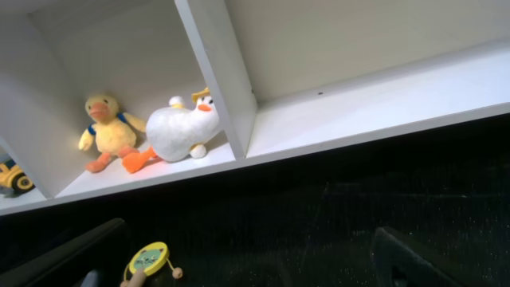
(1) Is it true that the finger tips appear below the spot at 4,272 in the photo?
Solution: No.
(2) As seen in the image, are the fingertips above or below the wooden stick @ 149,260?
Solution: Above.
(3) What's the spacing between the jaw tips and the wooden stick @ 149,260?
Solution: 285 mm.
